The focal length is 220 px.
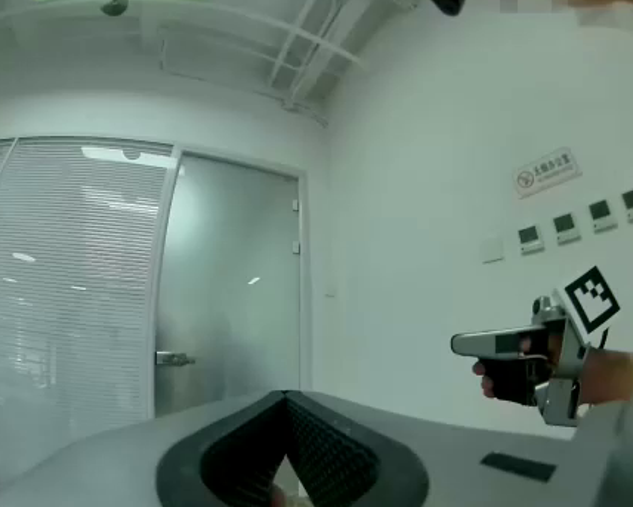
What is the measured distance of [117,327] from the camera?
31.11 inches

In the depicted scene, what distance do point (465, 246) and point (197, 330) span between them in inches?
53.36

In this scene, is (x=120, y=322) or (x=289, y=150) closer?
(x=120, y=322)

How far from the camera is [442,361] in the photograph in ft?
2.85

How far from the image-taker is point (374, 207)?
1.40 meters

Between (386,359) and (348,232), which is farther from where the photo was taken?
(348,232)

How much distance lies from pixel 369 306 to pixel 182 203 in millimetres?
1264

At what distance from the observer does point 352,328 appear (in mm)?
1334

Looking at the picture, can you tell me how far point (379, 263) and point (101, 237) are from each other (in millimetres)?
1542

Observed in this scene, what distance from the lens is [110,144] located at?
986 mm

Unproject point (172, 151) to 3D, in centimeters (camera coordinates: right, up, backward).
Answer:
(-87.8, 68.1, -119.5)

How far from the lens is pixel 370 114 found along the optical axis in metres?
1.56

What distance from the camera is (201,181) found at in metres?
1.29

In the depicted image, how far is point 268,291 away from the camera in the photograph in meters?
1.31

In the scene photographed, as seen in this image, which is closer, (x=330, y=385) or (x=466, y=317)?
(x=466, y=317)

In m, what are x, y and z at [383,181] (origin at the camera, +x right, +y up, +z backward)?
(0.416, 0.446, -1.372)

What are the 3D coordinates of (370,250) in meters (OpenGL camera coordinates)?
(0.325, 0.021, -1.362)

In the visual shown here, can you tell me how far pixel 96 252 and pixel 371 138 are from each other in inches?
71.88

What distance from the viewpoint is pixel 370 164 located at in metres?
1.49

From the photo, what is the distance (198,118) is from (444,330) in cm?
195.6

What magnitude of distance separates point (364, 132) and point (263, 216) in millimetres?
957
